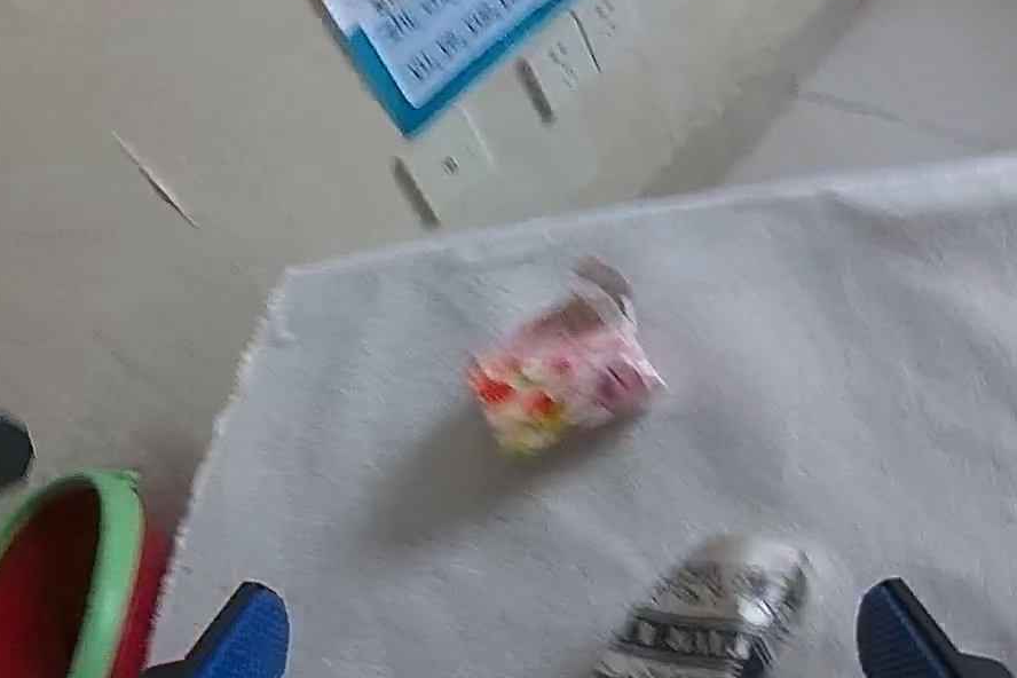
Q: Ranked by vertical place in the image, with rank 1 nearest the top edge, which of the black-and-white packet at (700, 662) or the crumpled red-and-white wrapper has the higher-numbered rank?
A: the black-and-white packet
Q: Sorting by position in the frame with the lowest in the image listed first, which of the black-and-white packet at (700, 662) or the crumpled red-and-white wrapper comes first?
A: the black-and-white packet
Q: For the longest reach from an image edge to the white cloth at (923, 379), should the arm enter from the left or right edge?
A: left
